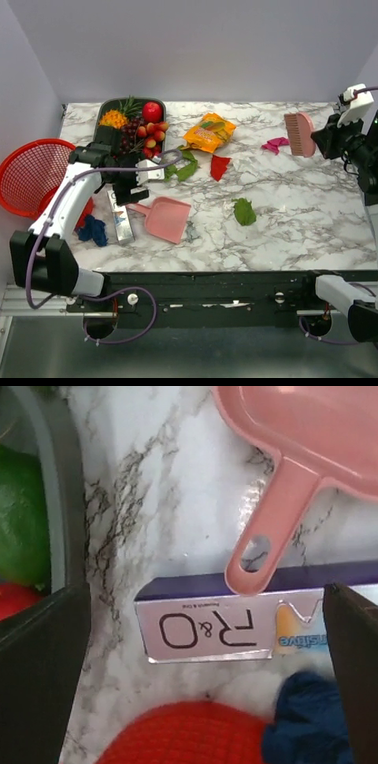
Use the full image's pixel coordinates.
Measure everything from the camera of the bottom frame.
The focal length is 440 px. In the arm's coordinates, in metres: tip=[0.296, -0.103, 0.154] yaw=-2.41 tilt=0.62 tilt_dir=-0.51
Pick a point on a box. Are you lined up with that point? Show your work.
Box: at (290, 612)
Going straight down, the gripper lands at: (257, 519)
Gap right in the picture ~ 0.021 m
Gap up in the picture ~ -0.055 m
Picture right, in the arm's axes = (cos(yaw), sin(yaw)) = (cos(-2.41), sin(-2.41)) = (-0.744, -0.668)
Picture up, in the arm's axes = (-sin(yaw), cos(yaw)) = (0.668, -0.744)
Move = gap right * picture right + gap up * picture up = 0.021 * (-0.744, -0.668) + (-0.055) * (0.668, -0.744) = (-0.052, 0.027) m
Target = tip + move = (0.296, -0.103) + (-0.052, 0.027) = (0.244, -0.076) m
Length of the move = sqrt((-0.052)**2 + 0.027**2) = 0.059 m
Lined up (within 0.02 m)? 0.059 >= 0.02, so no
